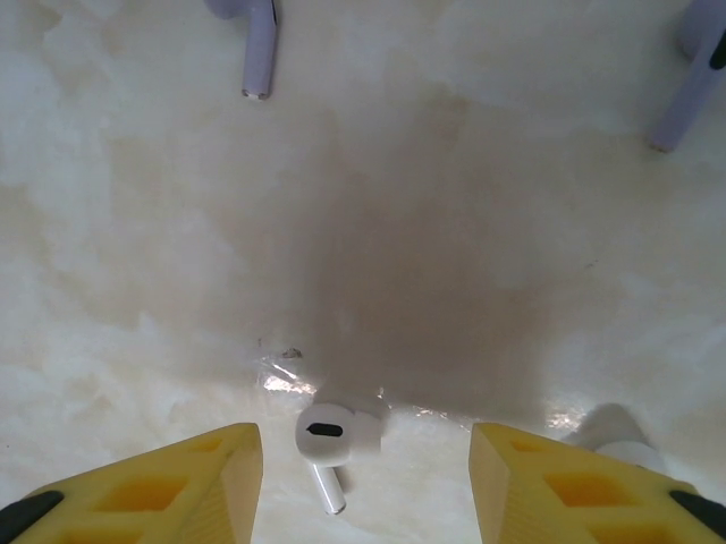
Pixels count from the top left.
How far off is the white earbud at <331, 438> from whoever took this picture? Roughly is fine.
11 centimeters.
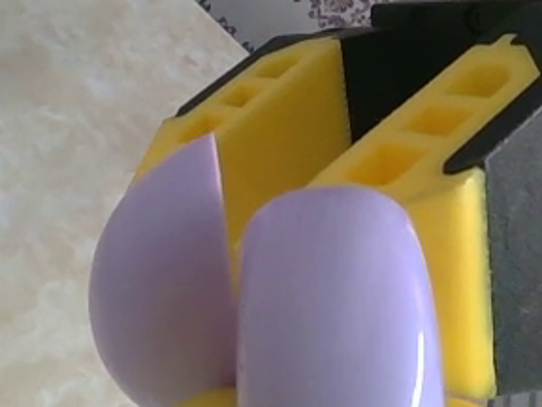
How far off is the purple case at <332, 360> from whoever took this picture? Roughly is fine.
7 centimeters.
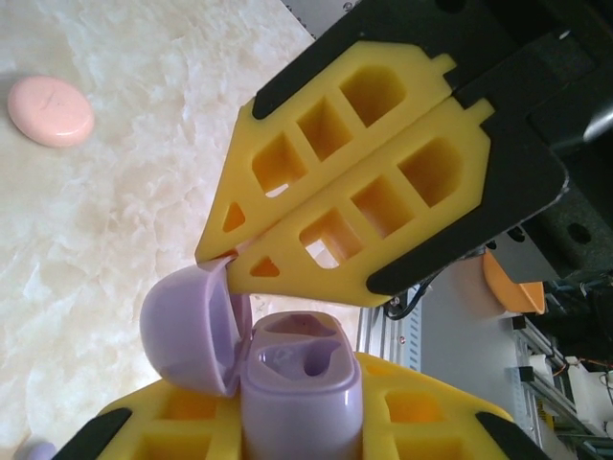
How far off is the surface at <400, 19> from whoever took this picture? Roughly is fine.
7 centimeters.
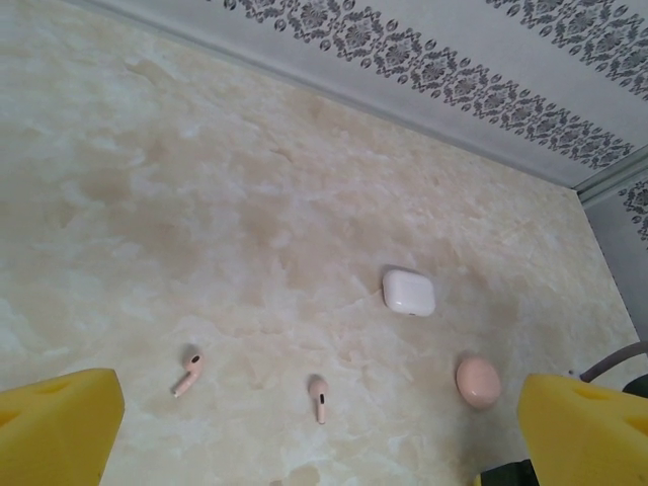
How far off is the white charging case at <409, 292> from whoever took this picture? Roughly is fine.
40 centimeters.
